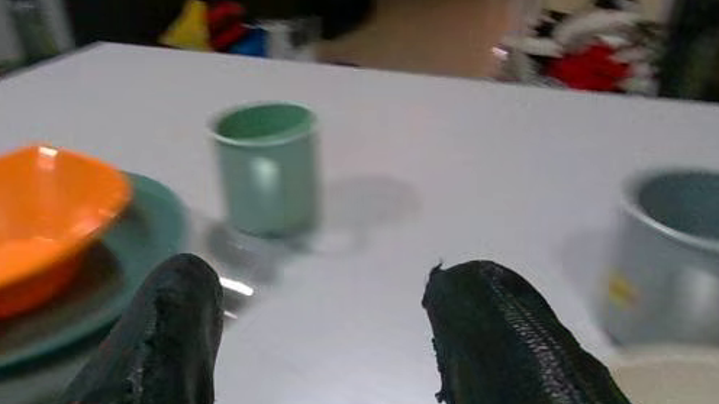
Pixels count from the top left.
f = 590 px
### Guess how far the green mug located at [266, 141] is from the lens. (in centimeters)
38.8cm

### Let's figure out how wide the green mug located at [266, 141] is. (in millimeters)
67mm

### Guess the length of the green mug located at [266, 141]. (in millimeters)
98mm

